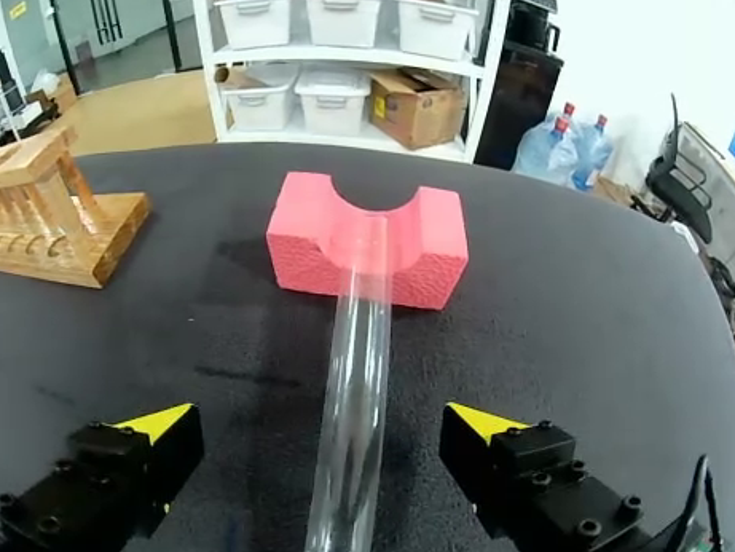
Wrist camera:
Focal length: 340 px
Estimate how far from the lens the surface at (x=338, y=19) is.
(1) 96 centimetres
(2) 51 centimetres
1
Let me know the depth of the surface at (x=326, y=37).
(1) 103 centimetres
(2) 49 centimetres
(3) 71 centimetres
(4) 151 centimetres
1
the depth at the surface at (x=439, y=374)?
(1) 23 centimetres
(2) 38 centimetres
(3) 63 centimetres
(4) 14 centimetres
4
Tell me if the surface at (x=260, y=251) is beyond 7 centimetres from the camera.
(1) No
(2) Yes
2
